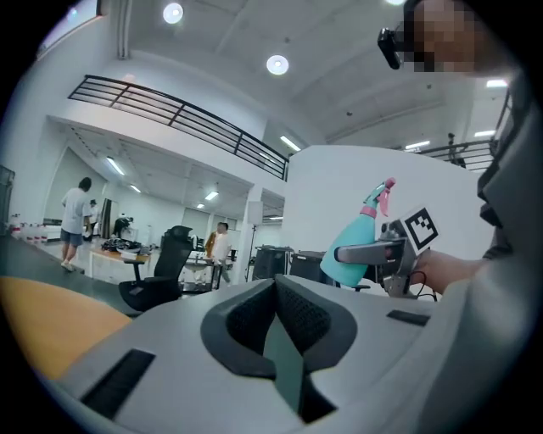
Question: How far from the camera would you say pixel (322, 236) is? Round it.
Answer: Close to 219 cm.

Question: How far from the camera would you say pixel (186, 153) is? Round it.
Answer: Close to 180 cm.

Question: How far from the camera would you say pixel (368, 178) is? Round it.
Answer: Close to 178 cm.

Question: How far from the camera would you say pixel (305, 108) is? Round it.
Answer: Close to 381 cm.

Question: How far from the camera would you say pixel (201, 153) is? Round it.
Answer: Close to 196 cm.

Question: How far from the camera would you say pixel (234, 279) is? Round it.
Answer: Close to 236 cm.

